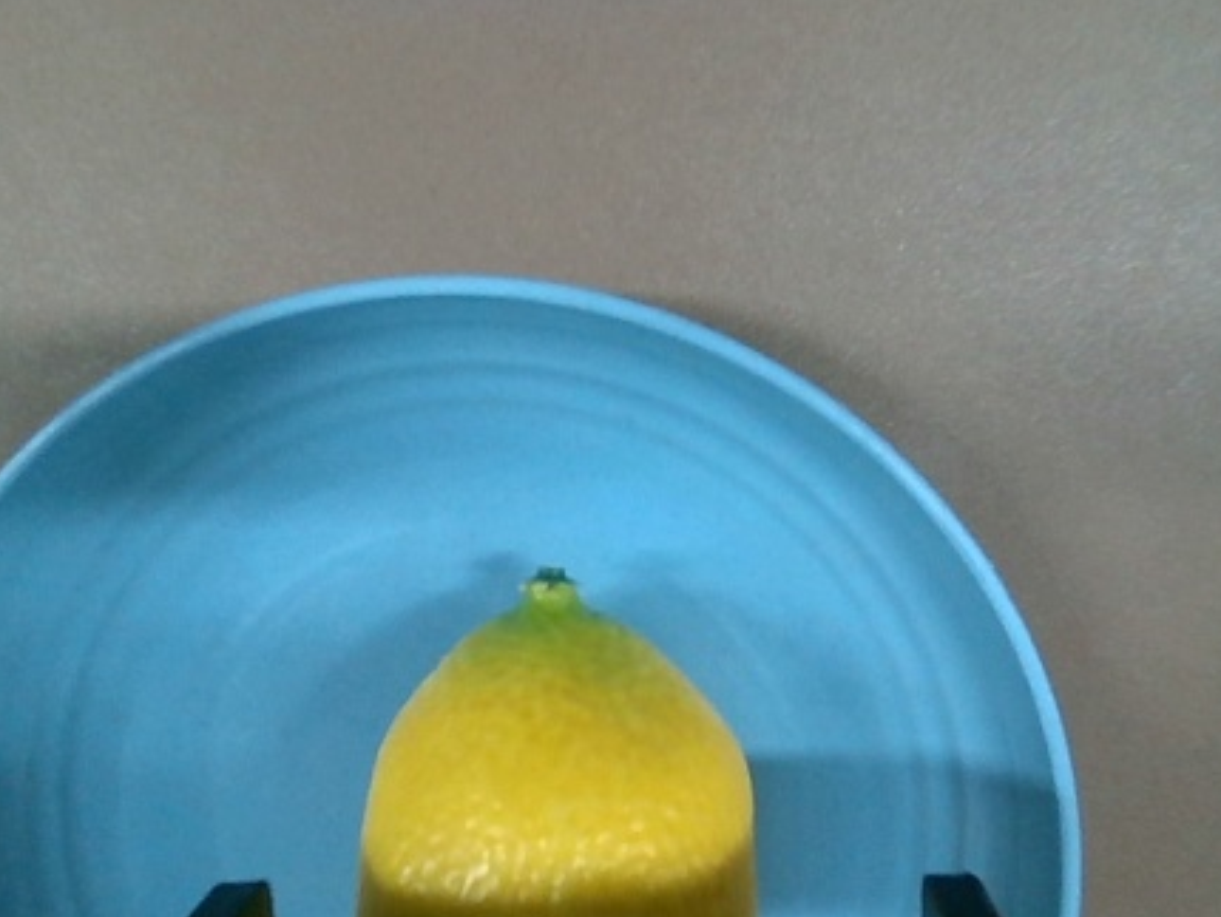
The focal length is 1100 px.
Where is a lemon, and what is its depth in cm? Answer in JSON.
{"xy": [557, 872], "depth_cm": 13.7}
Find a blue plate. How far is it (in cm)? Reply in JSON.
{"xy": [97, 628], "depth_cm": 17.9}
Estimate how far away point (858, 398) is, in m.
0.19
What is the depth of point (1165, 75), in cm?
18.1
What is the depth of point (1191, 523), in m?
0.19
